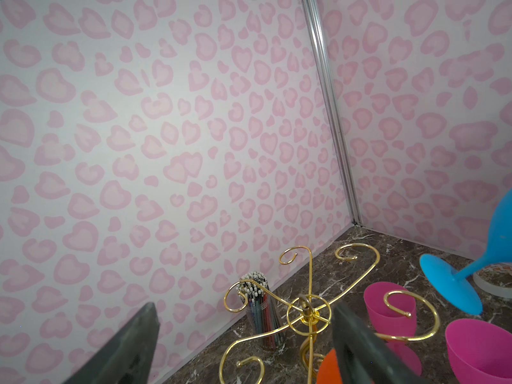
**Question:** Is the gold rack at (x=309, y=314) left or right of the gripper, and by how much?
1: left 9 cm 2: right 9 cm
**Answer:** 2

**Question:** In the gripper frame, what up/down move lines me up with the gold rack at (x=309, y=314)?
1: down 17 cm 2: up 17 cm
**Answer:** 1

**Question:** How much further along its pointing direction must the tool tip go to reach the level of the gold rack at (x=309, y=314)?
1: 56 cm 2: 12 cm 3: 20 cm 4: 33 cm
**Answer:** 2

